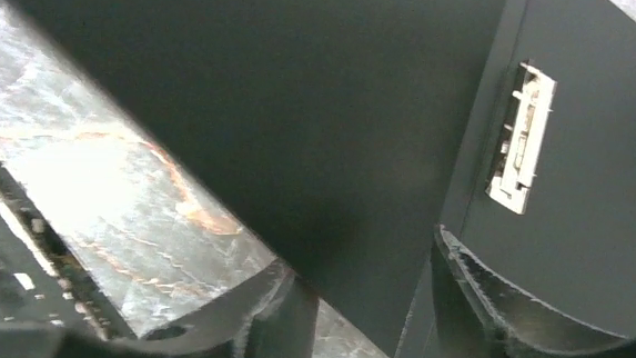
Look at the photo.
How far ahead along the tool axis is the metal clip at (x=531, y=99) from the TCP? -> 6.1in
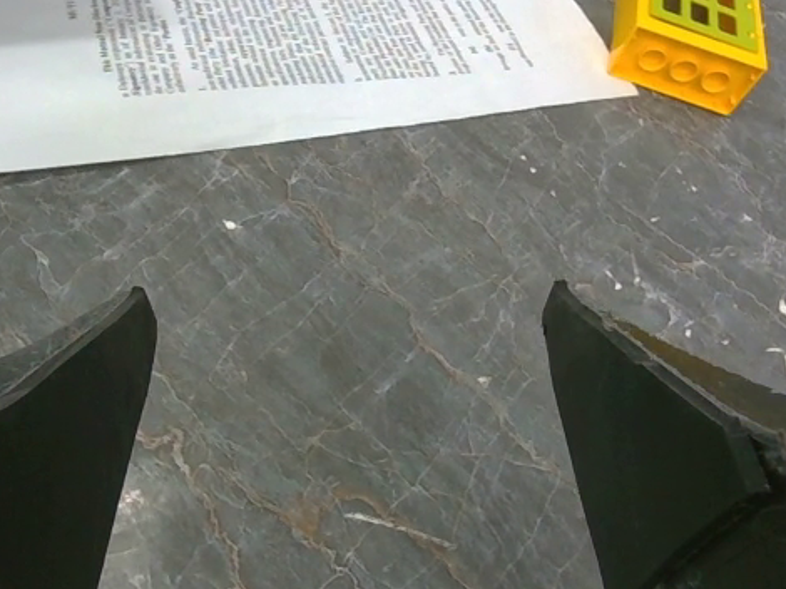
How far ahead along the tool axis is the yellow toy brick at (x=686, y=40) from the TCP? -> 7.6in
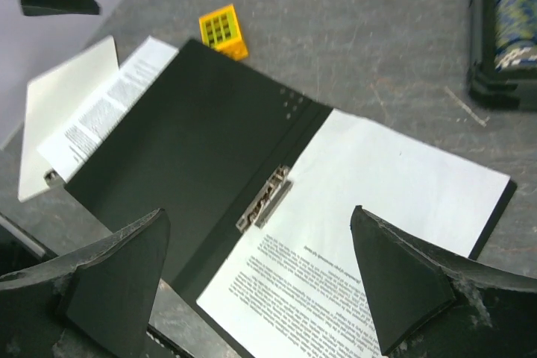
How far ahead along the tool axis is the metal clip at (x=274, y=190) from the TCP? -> 6.4in
